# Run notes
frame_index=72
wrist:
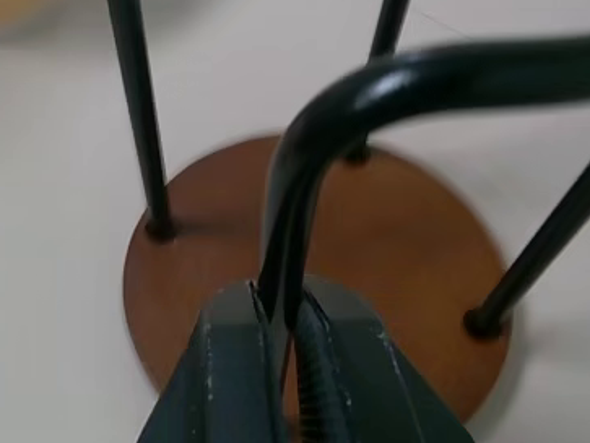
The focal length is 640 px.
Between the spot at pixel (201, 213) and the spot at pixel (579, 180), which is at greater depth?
The spot at pixel (201, 213)

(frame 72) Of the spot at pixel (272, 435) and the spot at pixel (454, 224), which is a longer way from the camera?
The spot at pixel (454, 224)

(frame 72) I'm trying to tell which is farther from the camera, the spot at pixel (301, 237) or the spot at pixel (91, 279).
The spot at pixel (91, 279)

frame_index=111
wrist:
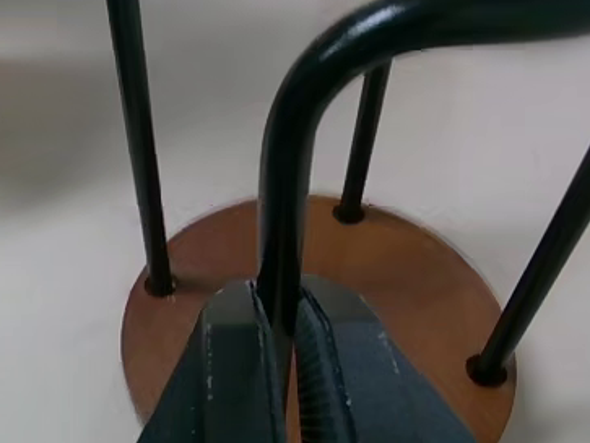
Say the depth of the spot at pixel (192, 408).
2.7 inches

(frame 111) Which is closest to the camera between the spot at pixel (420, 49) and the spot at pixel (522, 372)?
The spot at pixel (420, 49)

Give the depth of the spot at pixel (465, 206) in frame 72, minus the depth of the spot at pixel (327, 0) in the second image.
-2.8 inches

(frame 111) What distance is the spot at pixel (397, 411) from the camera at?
2.7 inches

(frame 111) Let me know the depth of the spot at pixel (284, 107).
2.7 inches

